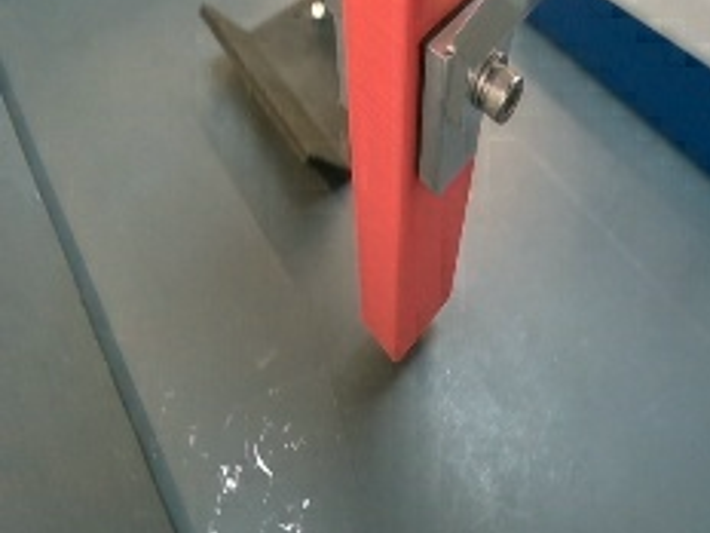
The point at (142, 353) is 0.0cm above the table.
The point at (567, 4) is 2.6cm above the table.
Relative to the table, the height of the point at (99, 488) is 2.5cm.
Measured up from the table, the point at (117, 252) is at 0.0cm.
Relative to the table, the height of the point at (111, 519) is 2.4cm.
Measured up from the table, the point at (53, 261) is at 1.5cm.
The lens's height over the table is 23.3cm.
